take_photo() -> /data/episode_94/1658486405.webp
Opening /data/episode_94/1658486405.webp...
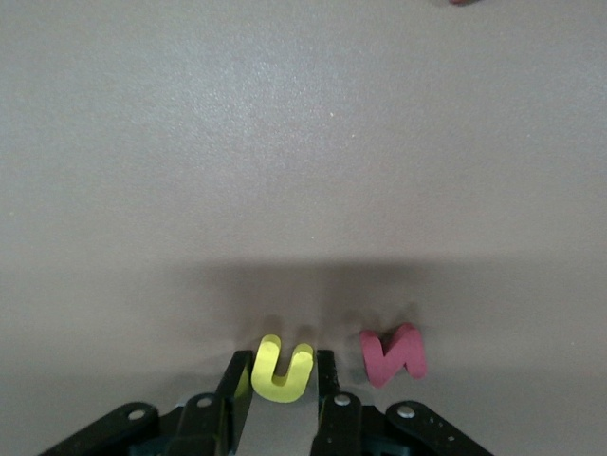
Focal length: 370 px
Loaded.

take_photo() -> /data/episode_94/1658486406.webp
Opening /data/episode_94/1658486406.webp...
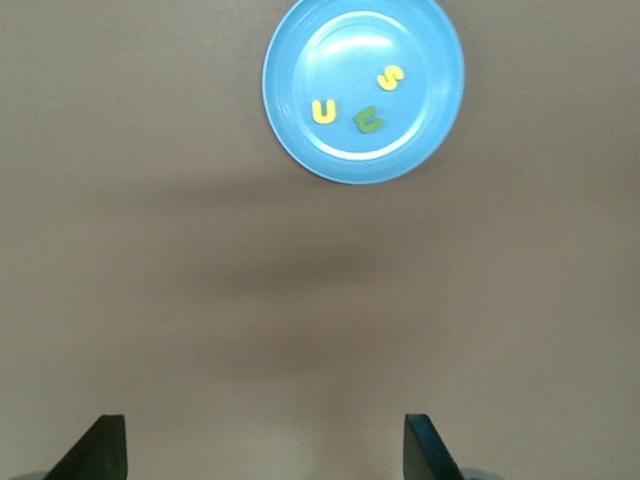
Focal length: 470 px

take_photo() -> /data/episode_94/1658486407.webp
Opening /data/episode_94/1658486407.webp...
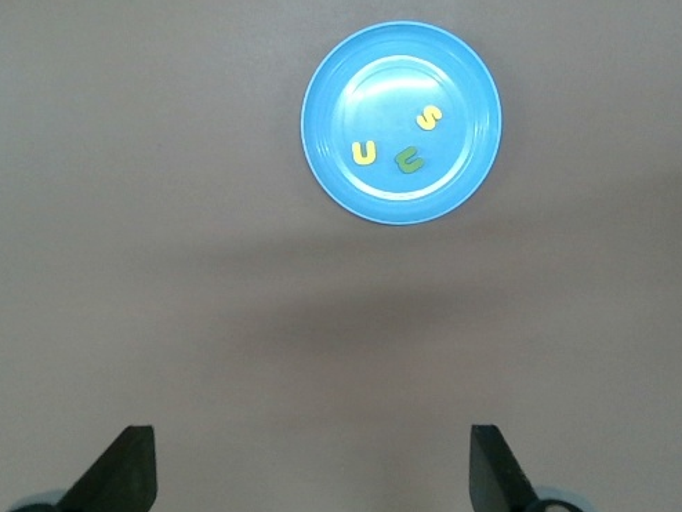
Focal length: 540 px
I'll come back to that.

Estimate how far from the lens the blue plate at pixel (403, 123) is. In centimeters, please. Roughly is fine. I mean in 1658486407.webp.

54

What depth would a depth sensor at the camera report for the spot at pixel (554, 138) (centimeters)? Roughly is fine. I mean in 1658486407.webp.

54

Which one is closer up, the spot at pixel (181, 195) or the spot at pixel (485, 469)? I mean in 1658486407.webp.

spot at pixel (485, 469)

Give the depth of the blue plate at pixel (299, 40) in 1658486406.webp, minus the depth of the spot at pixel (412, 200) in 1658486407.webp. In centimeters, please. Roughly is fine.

-8

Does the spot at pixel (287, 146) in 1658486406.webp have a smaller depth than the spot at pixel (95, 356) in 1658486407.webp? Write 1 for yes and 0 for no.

1

